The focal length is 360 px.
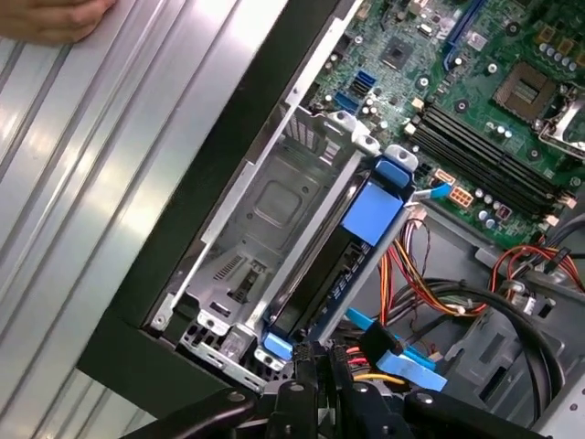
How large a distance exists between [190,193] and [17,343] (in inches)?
13.13

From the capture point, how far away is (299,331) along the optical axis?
19.4 cm

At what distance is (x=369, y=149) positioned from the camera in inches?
7.01

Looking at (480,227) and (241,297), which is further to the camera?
(480,227)

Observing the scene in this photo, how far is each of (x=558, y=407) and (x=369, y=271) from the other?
117 millimetres

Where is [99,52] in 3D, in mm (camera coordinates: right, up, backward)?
(-181, 161, -335)

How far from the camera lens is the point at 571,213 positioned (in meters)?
0.323

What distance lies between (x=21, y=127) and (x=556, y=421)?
0.468 metres

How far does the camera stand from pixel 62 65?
0.338 meters

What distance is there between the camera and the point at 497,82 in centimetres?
31.1

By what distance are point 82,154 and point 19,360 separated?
0.730 feet

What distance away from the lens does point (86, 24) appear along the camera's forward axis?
32.4 cm

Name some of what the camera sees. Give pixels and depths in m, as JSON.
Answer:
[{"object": "disk", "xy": [340, 265], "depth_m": 0.191}]

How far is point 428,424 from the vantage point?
10.4 cm

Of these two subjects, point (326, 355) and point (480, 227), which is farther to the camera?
point (480, 227)

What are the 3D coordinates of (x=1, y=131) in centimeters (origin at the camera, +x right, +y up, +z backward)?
(-28.0, 8.9, -34.3)

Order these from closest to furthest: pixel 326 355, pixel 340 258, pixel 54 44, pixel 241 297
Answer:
pixel 326 355 → pixel 340 258 → pixel 241 297 → pixel 54 44

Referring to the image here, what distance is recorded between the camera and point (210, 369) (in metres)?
0.183
